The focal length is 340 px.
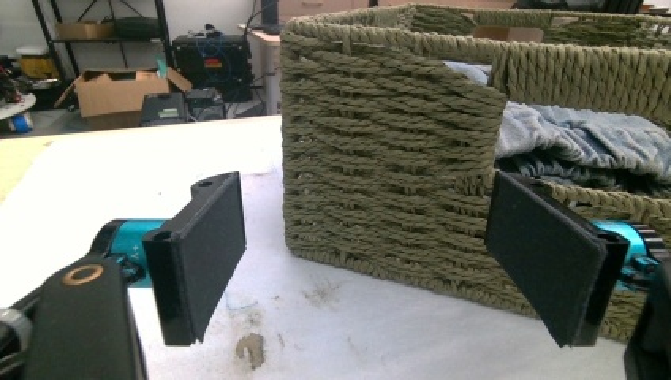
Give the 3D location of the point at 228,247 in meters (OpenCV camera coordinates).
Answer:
(-0.028, 0.015, 0.090)

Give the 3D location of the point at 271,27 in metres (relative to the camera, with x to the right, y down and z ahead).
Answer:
(-0.283, -0.713, 1.507)

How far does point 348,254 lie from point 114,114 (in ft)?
7.536

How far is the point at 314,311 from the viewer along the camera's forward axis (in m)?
0.168

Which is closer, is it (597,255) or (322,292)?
(597,255)

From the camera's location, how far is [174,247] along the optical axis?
65mm

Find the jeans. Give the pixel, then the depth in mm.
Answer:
(578, 143), 205 mm

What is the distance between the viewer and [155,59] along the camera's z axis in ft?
8.465

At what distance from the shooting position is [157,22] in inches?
92.73

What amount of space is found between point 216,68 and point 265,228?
262.1 cm

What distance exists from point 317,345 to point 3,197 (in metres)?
0.283

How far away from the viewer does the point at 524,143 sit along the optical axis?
193 millimetres

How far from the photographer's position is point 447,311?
169 millimetres

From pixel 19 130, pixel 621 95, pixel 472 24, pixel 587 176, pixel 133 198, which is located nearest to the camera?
pixel 621 95

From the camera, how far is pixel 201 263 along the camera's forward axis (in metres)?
0.074

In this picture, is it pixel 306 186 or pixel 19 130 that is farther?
pixel 19 130

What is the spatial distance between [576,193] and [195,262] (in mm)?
138

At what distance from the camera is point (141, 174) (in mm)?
286
